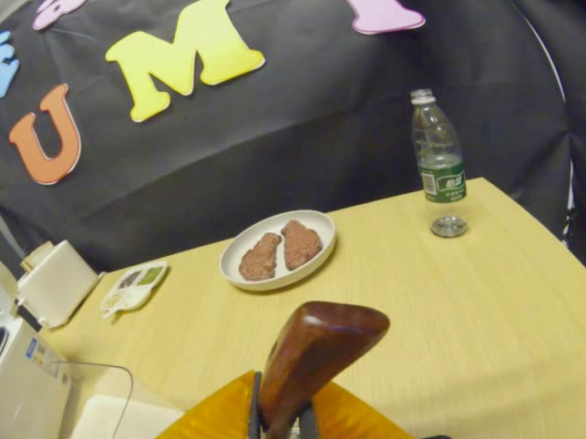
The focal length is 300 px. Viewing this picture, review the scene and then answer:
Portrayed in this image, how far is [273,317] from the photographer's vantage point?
346 millimetres

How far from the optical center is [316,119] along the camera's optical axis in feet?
1.915

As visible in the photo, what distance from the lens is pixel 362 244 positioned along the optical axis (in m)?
0.428

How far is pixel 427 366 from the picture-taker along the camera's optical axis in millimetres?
210

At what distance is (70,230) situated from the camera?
0.724 m

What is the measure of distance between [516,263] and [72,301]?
897 mm

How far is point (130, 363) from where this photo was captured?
0.334m

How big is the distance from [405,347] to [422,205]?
0.304m

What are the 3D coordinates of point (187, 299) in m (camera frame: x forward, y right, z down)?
(0.455, -0.179, 0.151)

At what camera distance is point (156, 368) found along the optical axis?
31.3 centimetres

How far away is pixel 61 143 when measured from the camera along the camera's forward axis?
625 mm

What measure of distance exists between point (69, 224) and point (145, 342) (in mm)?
612

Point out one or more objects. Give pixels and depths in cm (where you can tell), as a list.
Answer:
- water bottle (440, 162)
- small divided dish (133, 285): 55.2 cm
- rice cooker (2, 382)
- wooden table (508, 335): 19.8 cm
- white box (56, 280): 53.6 cm
- dark wooden spoon (312, 354): 7.3 cm

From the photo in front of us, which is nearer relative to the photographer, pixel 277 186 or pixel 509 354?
pixel 509 354

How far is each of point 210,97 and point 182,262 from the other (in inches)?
16.62

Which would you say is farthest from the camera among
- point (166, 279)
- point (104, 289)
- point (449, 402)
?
point (104, 289)

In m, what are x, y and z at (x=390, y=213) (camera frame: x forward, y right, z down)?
(0.481, 0.167, -0.015)
